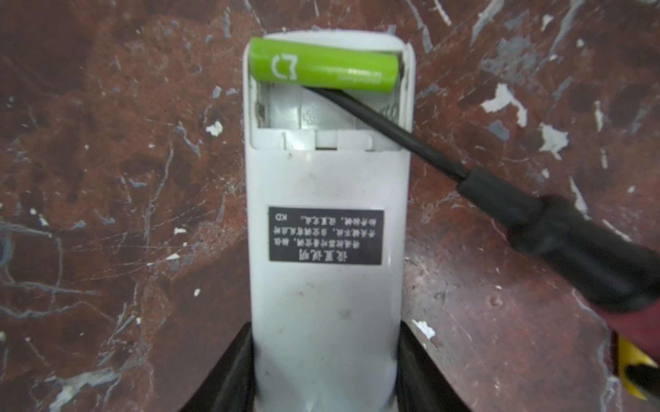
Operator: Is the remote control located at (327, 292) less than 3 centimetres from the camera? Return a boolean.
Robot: False
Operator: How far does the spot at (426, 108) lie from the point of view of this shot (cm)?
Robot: The spot at (426, 108) sits about 8.6 centimetres away.
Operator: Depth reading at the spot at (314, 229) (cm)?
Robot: 7.4 centimetres or so.
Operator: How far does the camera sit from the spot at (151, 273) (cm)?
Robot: 10.0 centimetres.
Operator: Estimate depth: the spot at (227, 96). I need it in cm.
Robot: Its depth is about 8.9 centimetres.
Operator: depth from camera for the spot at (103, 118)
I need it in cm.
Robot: The depth is 9.3 centimetres.
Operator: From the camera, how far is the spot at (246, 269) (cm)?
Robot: Looks like 9.7 centimetres.
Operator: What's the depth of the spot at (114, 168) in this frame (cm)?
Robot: I'd say 9.5 centimetres.
